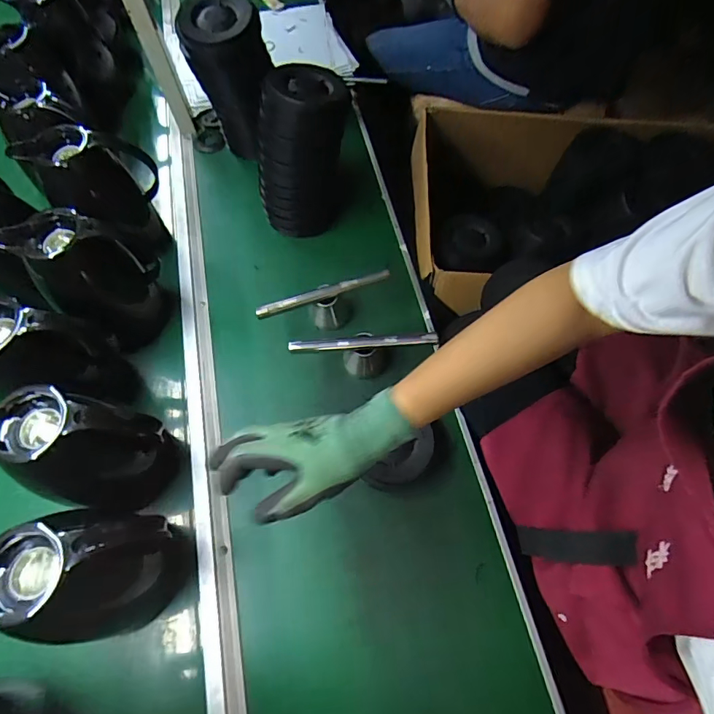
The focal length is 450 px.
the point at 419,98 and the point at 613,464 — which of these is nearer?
the point at 613,464

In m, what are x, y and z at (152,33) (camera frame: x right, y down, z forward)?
(-0.327, -0.519, 0.724)

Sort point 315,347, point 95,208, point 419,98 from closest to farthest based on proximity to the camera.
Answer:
point 315,347
point 95,208
point 419,98

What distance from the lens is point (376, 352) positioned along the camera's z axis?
2.047 feet

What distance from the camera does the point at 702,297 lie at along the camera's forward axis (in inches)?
11.72

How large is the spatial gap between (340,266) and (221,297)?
199 mm

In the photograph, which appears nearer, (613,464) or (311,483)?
(311,483)

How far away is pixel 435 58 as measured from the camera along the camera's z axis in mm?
1024

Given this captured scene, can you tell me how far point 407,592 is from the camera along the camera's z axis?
54.3 centimetres

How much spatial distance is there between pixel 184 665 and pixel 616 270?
76.0 cm

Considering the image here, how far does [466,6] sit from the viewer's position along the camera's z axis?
888 millimetres

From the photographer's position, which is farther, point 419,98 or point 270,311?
point 419,98

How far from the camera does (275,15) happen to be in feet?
3.228

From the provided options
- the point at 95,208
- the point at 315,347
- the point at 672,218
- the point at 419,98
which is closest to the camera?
the point at 672,218

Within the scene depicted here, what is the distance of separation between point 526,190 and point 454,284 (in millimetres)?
422

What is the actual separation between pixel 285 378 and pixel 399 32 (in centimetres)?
94.6

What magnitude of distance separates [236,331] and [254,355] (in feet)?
0.178

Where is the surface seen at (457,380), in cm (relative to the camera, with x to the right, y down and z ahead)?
(8.8, 2.0, 39.8)

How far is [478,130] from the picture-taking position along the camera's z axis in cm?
91.6

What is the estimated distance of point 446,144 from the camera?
92.8 cm

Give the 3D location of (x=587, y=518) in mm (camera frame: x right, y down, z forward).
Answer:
(255, 178, 502)

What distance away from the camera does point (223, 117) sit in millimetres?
786

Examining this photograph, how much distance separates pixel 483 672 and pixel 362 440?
31.0 centimetres
